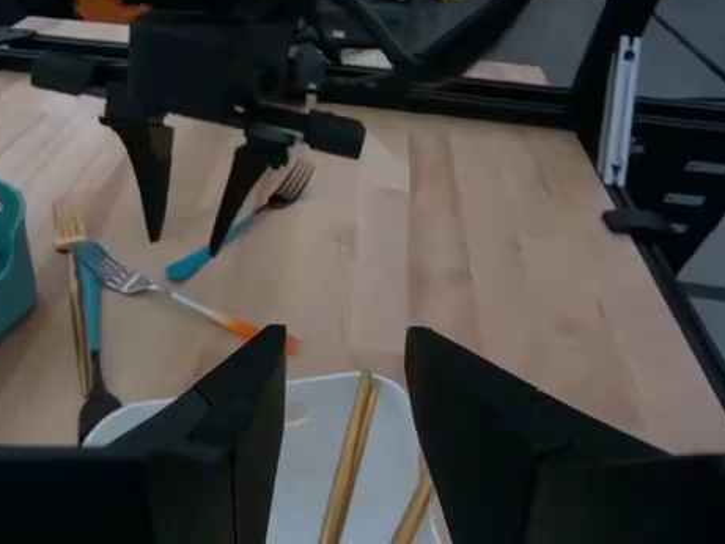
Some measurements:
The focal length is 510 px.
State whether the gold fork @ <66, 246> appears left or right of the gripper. left
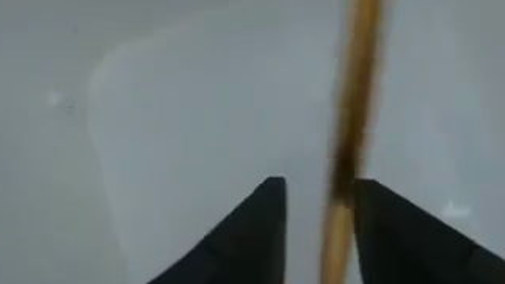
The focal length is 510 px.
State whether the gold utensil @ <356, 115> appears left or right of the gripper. right
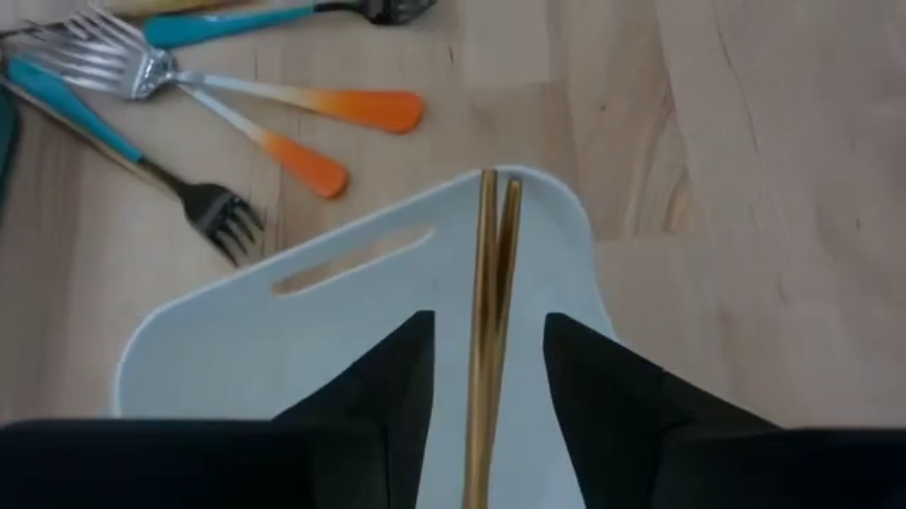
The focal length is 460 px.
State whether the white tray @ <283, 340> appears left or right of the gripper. left
